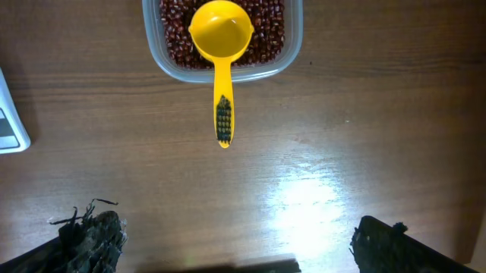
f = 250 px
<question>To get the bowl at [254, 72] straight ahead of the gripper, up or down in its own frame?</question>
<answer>up</answer>
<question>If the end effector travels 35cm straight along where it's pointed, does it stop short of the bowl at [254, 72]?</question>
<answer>no</answer>
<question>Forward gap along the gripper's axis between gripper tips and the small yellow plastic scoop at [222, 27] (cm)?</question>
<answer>around 22.8cm</answer>
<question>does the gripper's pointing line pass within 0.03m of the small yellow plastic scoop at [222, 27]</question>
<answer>no</answer>
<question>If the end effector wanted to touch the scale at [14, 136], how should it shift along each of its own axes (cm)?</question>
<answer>left: 29.3cm, down: 6.0cm and forward: 21.1cm</answer>
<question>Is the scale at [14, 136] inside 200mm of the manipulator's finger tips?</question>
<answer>no</answer>
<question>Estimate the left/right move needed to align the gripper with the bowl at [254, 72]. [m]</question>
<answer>right: 0.013m</answer>
